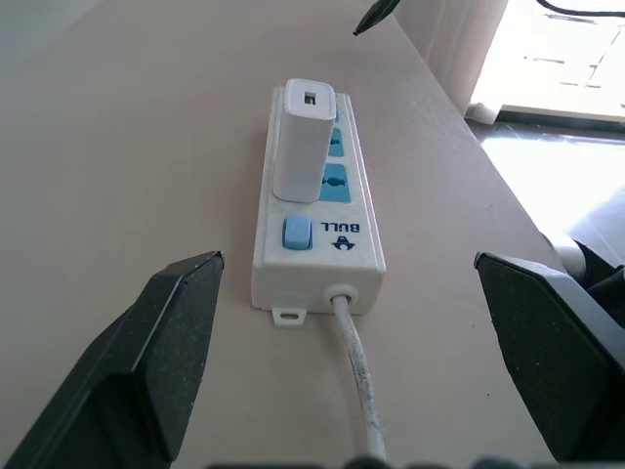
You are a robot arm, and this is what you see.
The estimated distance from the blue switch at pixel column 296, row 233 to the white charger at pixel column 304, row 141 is 3.8 centimetres.
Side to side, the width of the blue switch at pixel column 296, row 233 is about 1.2 centimetres.
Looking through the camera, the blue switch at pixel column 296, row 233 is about 16.2 centimetres away.
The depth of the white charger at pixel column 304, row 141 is 15.9 centimetres.
